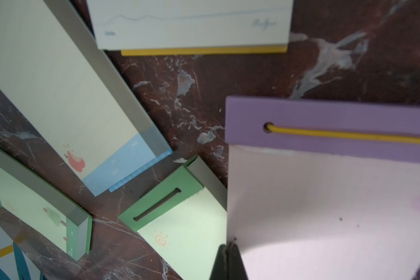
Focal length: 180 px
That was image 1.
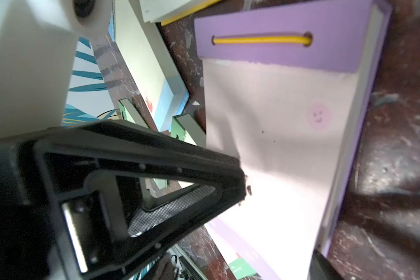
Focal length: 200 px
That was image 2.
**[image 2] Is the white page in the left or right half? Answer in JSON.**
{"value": "right"}

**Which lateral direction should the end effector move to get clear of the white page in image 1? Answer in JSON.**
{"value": "right"}

